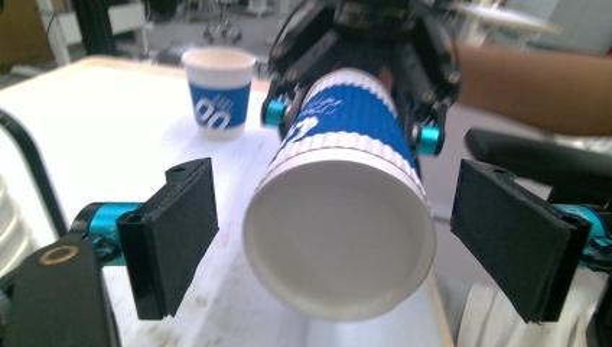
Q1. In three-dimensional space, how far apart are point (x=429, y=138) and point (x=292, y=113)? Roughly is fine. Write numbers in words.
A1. Eight centimetres

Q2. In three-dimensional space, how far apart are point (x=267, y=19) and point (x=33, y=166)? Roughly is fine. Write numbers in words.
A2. Four hundred fifty-six centimetres

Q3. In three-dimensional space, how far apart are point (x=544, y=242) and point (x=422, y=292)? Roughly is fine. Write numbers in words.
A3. Nineteen centimetres

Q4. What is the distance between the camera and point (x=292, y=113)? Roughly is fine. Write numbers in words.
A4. Eighteen centimetres

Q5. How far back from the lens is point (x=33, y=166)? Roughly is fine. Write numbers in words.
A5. Fourteen centimetres

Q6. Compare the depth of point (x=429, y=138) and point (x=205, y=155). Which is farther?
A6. Point (x=205, y=155)

